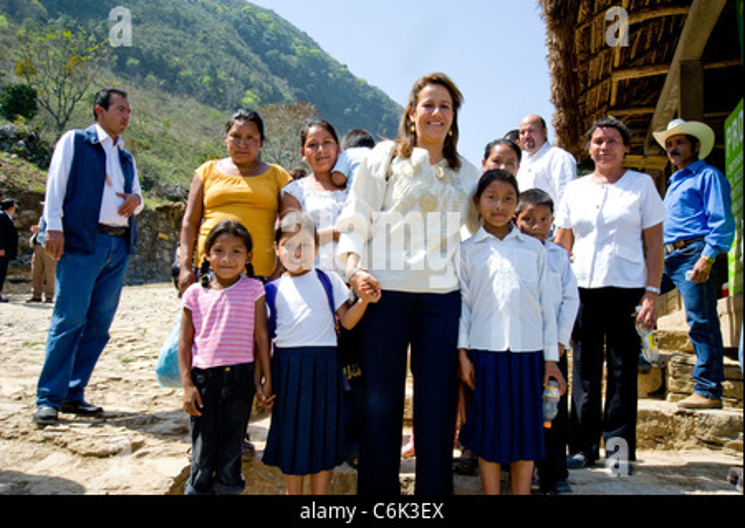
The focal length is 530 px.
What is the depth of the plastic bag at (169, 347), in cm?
250.8
